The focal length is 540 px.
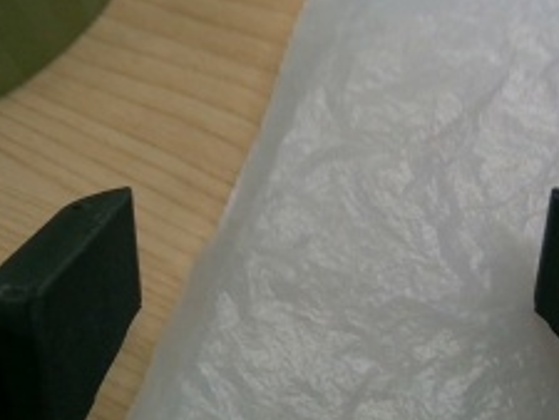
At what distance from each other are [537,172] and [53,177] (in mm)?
120

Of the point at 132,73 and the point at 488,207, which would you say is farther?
the point at 132,73

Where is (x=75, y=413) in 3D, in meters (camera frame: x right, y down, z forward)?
(-0.028, 0.028, 0.075)

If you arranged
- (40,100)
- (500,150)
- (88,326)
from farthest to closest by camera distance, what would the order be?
(40,100)
(500,150)
(88,326)

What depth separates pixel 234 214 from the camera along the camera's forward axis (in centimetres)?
12.9

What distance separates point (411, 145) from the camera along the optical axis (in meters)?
0.132

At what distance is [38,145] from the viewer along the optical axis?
14.5cm

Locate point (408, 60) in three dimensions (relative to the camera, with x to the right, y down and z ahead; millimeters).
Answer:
(36, -41, 147)

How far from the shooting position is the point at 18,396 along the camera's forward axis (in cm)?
6.8

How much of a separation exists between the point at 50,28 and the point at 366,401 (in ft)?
0.426

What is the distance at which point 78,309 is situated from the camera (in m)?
0.076

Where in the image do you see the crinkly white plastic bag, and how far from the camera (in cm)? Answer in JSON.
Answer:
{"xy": [510, 140], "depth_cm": 13.0}

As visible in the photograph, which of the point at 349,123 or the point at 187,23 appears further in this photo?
the point at 187,23

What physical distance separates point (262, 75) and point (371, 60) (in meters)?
0.031

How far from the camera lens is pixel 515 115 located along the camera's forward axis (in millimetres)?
134

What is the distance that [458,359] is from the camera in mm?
107

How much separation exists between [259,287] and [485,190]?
0.185ft

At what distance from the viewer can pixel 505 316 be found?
4.32 inches
